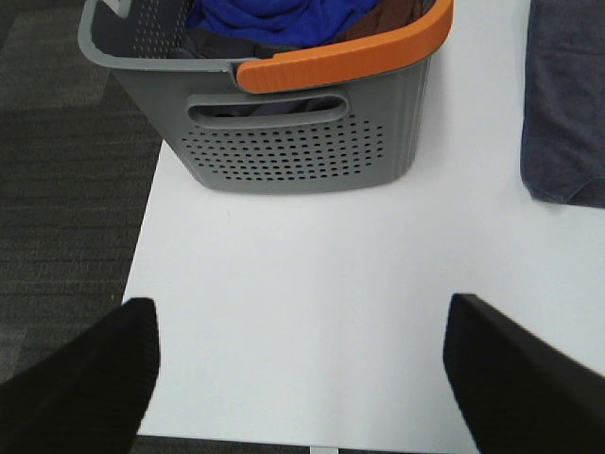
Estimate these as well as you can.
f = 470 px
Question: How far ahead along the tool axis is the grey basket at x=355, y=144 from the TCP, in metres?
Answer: Roughly 0.276 metres.

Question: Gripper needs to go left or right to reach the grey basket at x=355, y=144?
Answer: Right, judging by the image.

